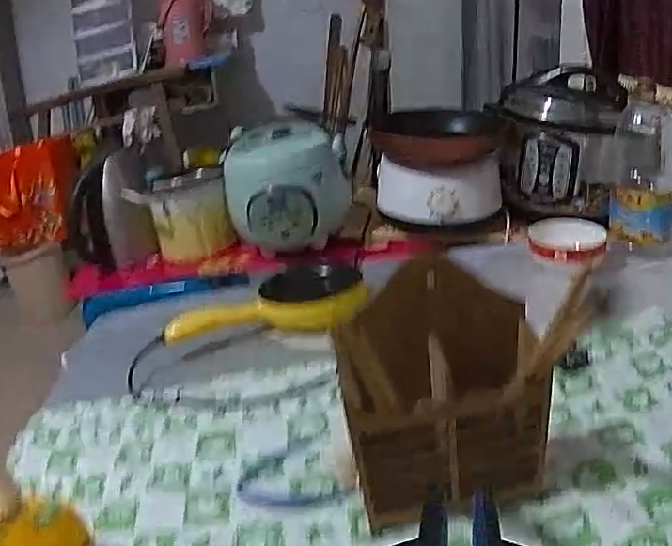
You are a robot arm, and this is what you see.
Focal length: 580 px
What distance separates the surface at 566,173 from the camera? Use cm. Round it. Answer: 93
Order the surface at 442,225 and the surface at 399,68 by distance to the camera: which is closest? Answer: surface at 442,225
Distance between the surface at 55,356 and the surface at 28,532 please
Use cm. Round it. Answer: 150
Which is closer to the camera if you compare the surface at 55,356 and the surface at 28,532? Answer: surface at 28,532
